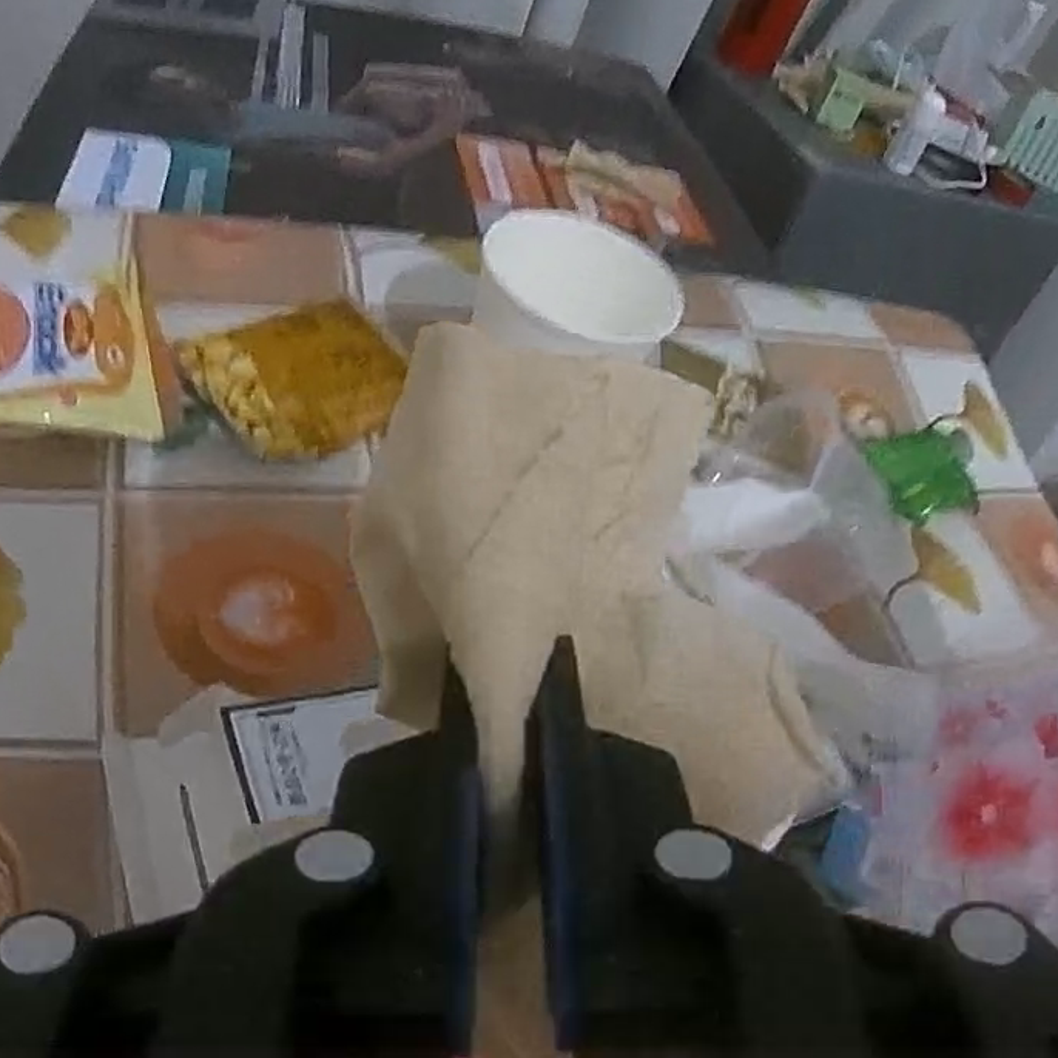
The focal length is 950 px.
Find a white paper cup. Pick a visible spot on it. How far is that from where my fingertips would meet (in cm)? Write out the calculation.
Where the fingertips would meet: at (487, 685), depth ~ 13.1 cm
White paper cup: at (565, 281), depth ~ 33.9 cm
Ahead = object depth - fingertip depth = 33.9 - 13.1 = 20.8 cm
Right of the fingertips ~ 2.8 cm
Down from the fingertips ~ -9.2 cm
Distance = sqrt(ahead**2 + right**2 + down**2) = sqrt(20.8**2 + 2.8**2 + (-9.2)**2) = 22.9 cm
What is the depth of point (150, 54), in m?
0.652
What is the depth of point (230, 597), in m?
0.295
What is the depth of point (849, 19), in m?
1.191
